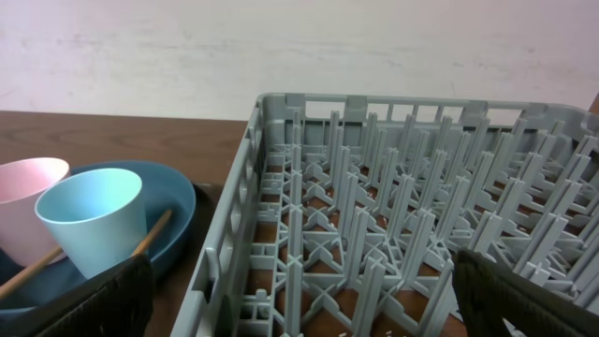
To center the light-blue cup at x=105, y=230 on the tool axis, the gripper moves 5.9 inches to the left and 2.8 inches down.
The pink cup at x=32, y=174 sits 12.8 inches from the gripper's fingertips.
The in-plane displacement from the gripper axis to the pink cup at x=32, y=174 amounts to 10.2 inches to the left and 2.2 inches down.
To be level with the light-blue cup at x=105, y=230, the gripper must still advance 4.7 inches.
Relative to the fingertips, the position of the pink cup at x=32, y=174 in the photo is higher.
